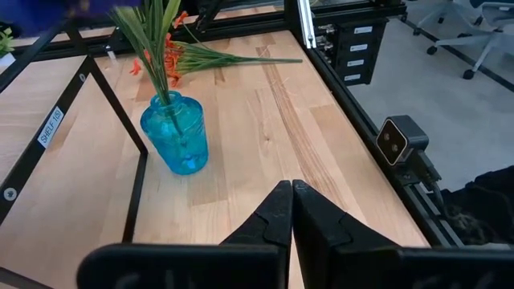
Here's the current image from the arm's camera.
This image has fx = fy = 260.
### Along whichever side is longest, how long is the blue vase?
Options: 19.6 in | 11.7 in | 7.0 in | 4.2 in
4.2 in

### width of the blue vase?
Options: 3.8 in | 2.6 in
2.6 in

### What's the distance from my viewpoint to the blue vase?
Options: 11.6 in | 2.5 in | 5.3 in | 25.1 in
11.6 in

